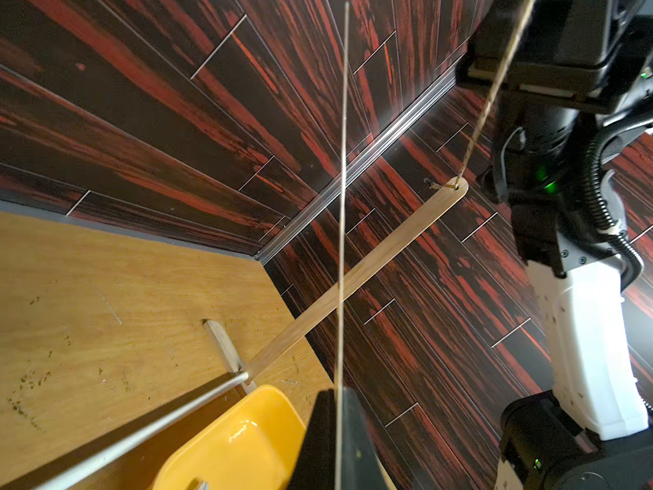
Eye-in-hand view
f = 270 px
extra depth of the point at column 245, row 227 over the point at column 35, row 57	0.45 m
range to the point at column 530, row 59	0.16 m
camera-to-point at column 98, row 125 distance	0.36 m
the point at column 451, row 397 z distance from camera	0.66 m
